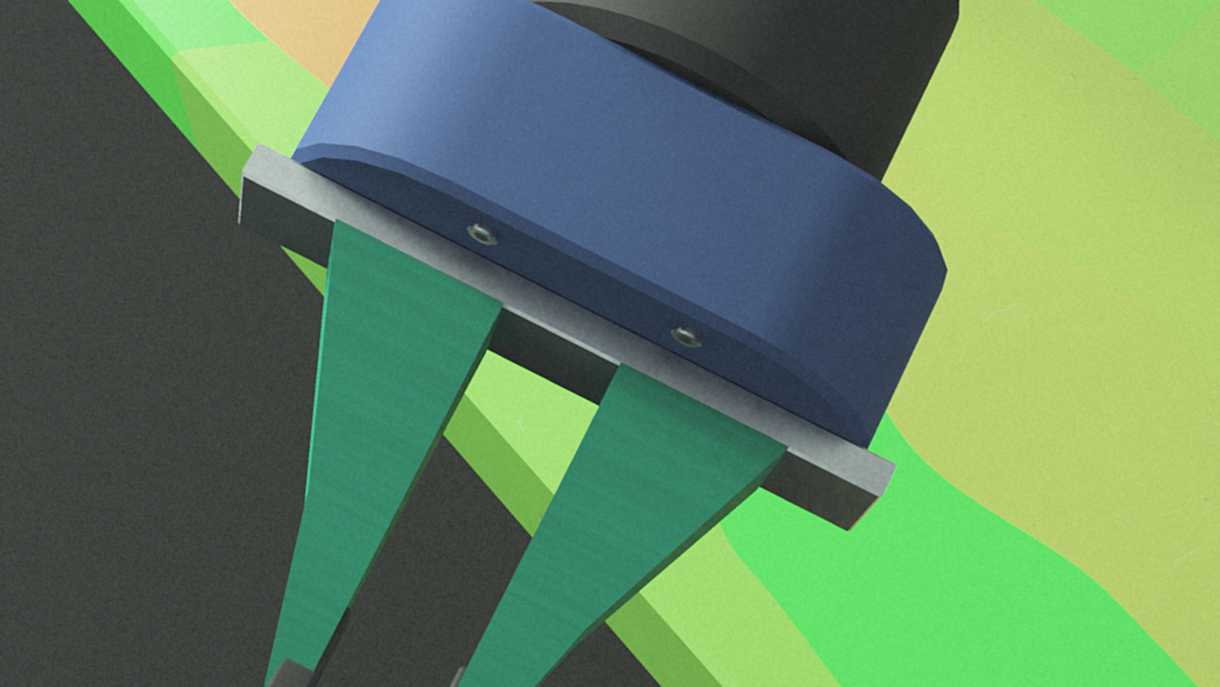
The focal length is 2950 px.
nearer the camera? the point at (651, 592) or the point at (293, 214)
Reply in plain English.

The point at (293, 214), I think.

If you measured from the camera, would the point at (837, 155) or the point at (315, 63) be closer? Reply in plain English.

Going with the point at (837, 155).

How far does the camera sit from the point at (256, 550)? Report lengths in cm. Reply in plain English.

Maybe 147.4 cm.

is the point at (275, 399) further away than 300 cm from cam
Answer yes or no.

No

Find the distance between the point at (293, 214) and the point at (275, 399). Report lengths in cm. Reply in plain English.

The distance is about 108.7 cm.

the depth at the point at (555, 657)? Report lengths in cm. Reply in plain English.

43.7 cm from the camera.

